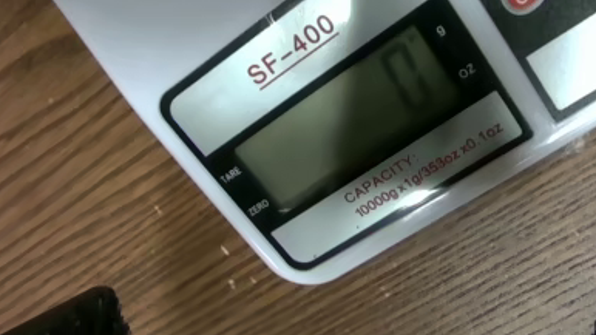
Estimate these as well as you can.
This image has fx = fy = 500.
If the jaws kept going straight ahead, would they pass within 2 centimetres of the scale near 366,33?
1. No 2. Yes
1. No
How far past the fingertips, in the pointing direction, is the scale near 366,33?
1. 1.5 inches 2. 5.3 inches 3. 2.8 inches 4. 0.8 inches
1. 1.5 inches
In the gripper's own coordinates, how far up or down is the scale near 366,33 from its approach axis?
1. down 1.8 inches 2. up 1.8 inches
2. up 1.8 inches
